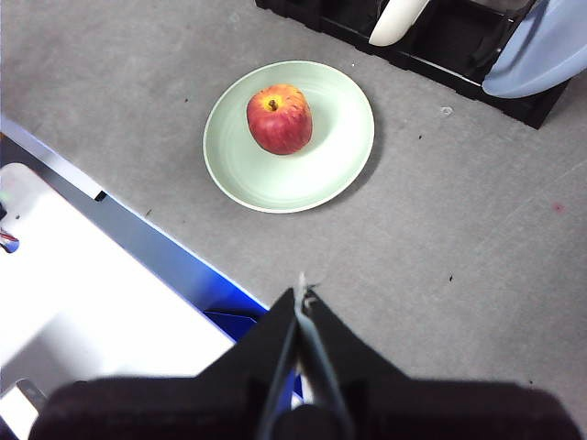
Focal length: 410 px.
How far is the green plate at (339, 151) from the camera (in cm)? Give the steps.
Actual size ≈ 19.7 cm
Opposite edges: (203, 137), (373, 137)
Apparent size = 373 - 203 = 170 px
Distance = focal length · actual size / apparent size = 410 · 19.7 / 170 = 47.5 cm
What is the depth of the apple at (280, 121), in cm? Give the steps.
Actual size ≈ 7.4 cm
Opposite edges: (266, 88), (294, 152)
Apparent size = √((294 - 266)² + (152 - 88)²) = 70 px
Distance = focal length · actual size / apparent size = 410 · 7.4 / 70 = 43.3 cm
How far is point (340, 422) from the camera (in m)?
0.07
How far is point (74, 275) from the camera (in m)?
0.47
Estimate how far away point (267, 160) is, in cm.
48.6
